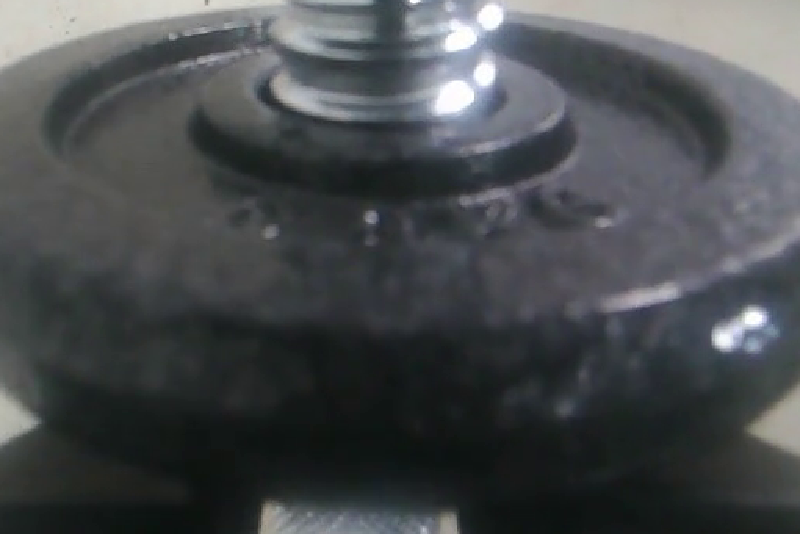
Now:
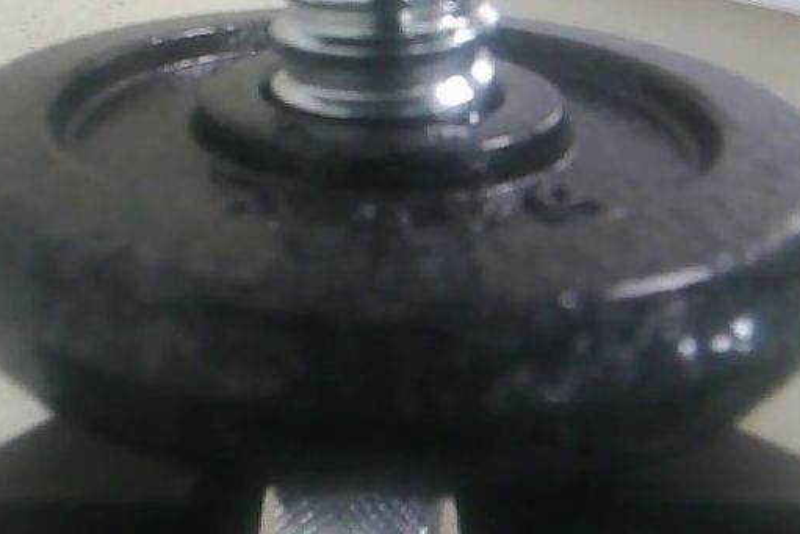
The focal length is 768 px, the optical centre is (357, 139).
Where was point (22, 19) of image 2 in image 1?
out of view
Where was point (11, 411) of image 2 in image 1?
out of view
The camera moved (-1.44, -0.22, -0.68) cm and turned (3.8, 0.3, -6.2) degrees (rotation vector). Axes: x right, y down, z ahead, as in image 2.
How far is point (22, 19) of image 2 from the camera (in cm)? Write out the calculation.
Same point in image 1: out of view, so can't triangulate
Depth ≈ 29.7 cm
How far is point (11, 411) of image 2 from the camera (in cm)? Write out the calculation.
Same point in image 1: out of view, so can't triangulate
Depth ≈ 25.3 cm
